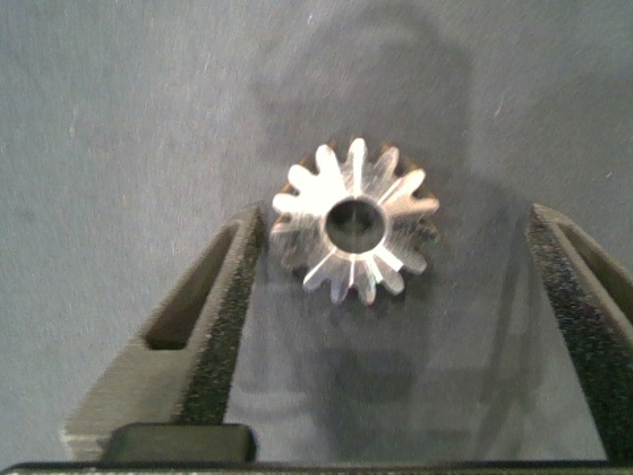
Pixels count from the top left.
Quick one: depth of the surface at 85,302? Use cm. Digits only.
14.7
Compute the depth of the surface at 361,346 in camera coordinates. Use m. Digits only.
0.144
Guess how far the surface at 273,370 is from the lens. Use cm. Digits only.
14.9
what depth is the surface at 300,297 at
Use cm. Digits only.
14.0
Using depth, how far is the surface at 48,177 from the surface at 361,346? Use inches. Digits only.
4.3
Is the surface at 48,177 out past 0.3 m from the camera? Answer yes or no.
No.
